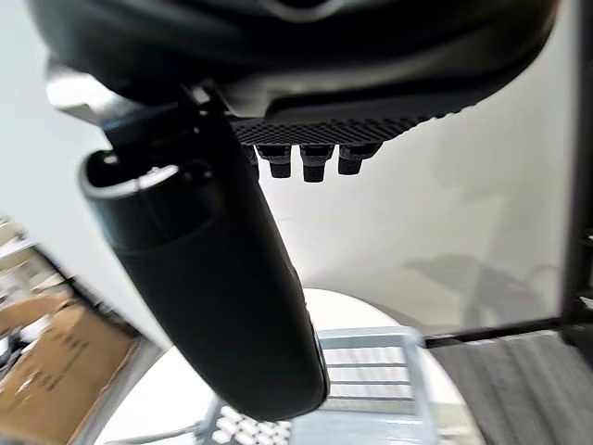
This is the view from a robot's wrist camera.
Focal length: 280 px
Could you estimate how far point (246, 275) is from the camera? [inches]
roughly 2.2 in
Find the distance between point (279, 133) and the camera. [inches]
roughly 2.9 in
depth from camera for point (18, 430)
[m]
roughly 1.021 m
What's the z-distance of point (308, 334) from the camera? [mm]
roughly 67 mm
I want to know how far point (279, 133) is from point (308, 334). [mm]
roughly 52 mm
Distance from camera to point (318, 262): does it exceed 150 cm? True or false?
false
